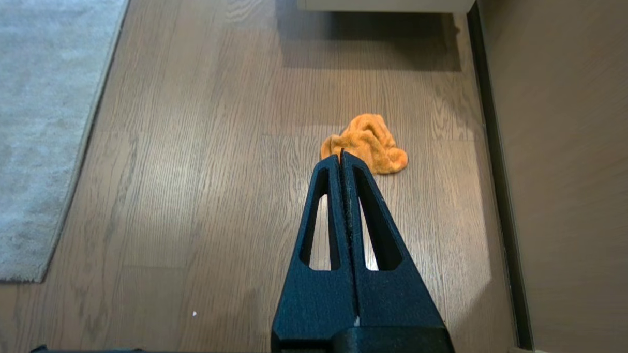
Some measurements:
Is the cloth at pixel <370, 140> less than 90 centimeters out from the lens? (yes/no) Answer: yes
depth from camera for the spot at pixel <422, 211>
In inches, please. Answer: 27.2 inches
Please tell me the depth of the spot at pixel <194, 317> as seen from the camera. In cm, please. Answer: 62.5 centimeters
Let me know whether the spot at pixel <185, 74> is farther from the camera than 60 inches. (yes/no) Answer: no
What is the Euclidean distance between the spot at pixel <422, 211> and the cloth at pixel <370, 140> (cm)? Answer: 18.1 centimeters
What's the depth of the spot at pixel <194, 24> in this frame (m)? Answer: 0.866 meters
